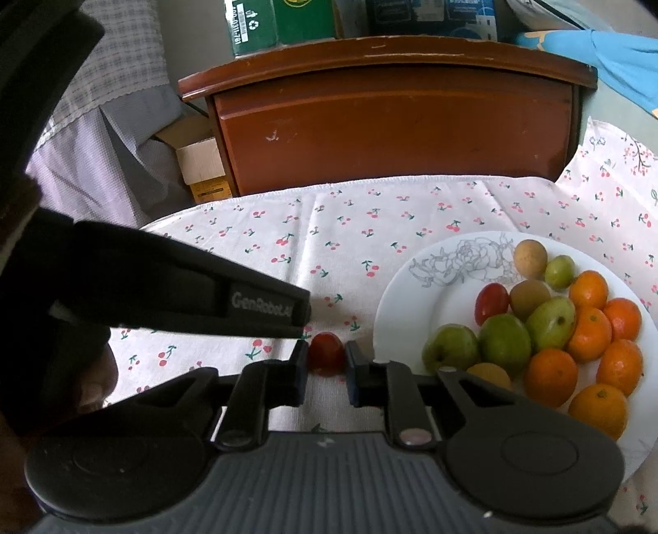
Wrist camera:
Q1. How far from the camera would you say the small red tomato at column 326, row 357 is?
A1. 13.8 cm.

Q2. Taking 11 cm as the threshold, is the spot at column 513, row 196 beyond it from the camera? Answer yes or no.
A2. Yes.

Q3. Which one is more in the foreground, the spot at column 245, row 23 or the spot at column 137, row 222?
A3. The spot at column 245, row 23.

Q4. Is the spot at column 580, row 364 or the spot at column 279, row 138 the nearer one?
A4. The spot at column 580, row 364.

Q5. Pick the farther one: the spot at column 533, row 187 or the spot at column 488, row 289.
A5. The spot at column 533, row 187.

